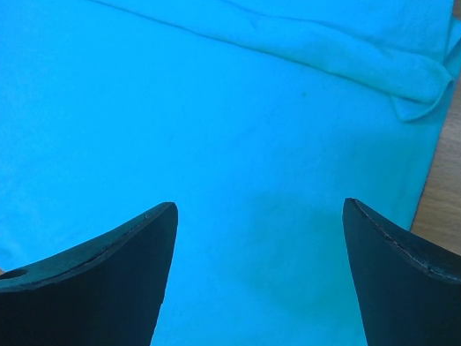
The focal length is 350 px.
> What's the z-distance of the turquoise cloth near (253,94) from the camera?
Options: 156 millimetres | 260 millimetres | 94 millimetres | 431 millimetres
260 millimetres
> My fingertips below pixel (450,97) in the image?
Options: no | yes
yes
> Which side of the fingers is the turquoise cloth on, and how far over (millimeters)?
left: 8 millimetres
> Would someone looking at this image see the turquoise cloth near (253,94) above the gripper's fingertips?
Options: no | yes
yes
